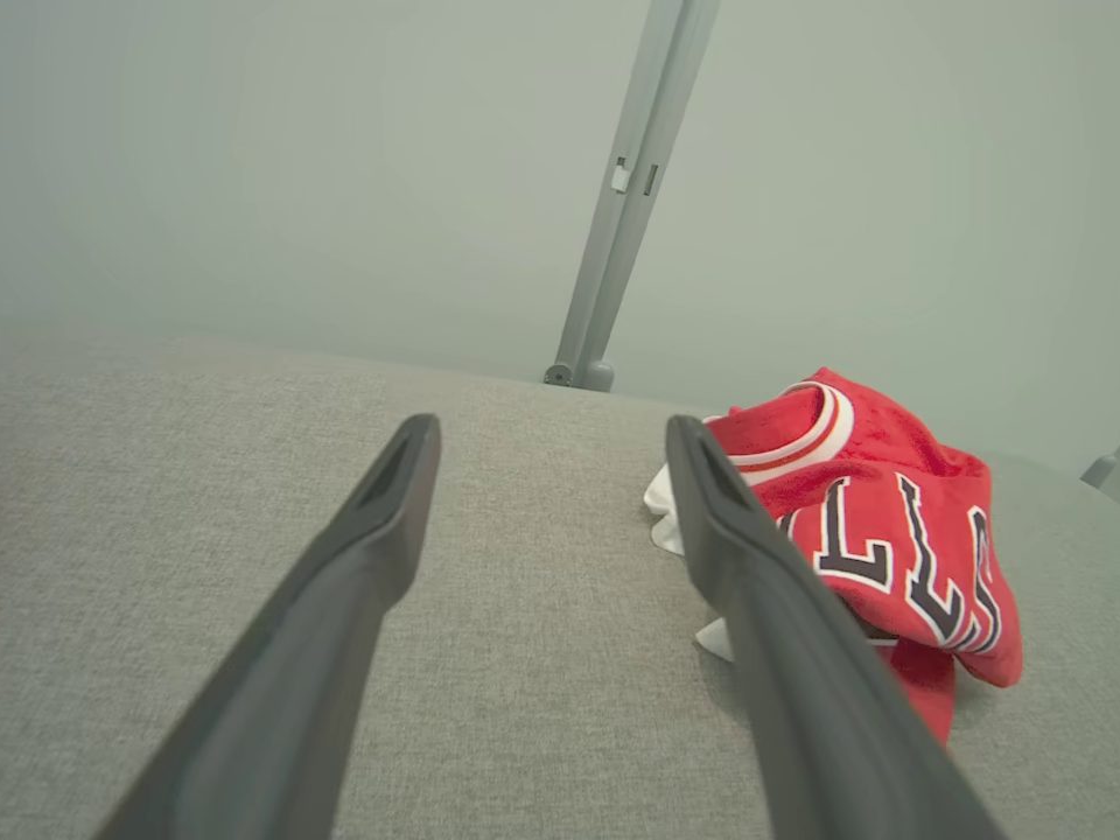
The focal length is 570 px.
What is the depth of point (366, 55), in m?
0.56
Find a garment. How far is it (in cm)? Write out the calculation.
Position in the image: (875, 494)
Edge pixels: (798, 383), (1018, 678)
Size in pixels = sqrt((1018 - 798)^2 + (678 - 383)^2) = 368 px
True size: about 15.3 cm
Depth = focal length * true size / size in pixels = 570 * 15.3 / 368 = 23.7 cm
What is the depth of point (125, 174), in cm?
58.5
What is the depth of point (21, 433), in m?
0.27
